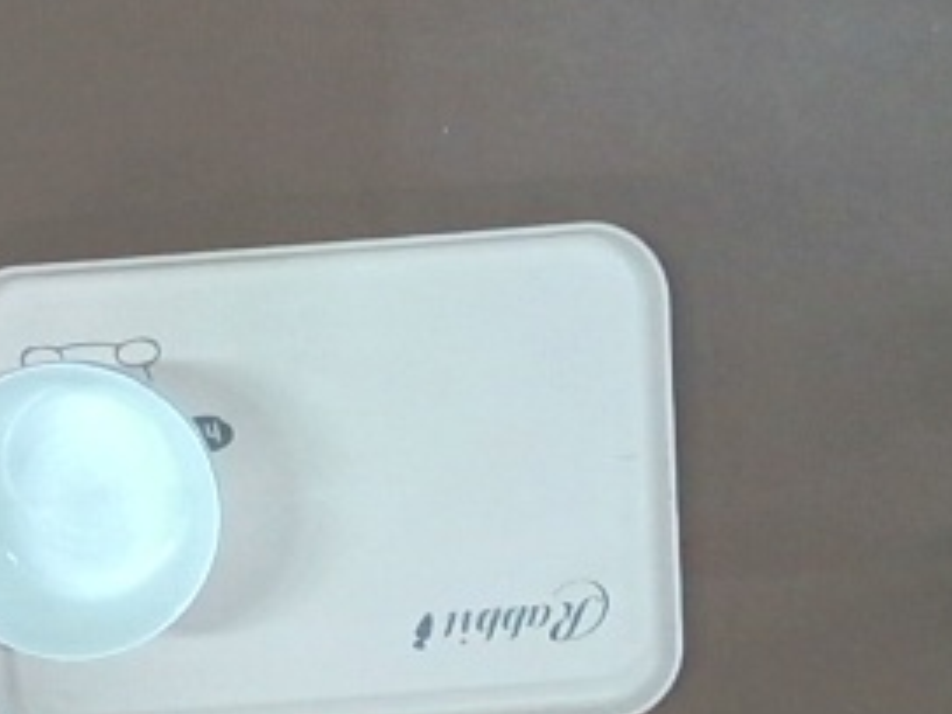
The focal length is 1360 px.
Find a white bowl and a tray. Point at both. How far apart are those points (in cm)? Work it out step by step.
White bowl: at (64, 519), depth ≈ 57.4 cm
Tray: at (477, 470), depth ≈ 58.6 cm
Offset in the image plane ≈ 17.7 cm
Depth offset = 58.6 − 57.4 = 1.2 cm
Distance = √(offset in the image plane² + depth offset²) = √(17.7² + 1.2²) = 17.7 cm
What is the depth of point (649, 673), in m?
0.598
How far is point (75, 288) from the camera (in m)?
0.576
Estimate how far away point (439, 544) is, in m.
0.591
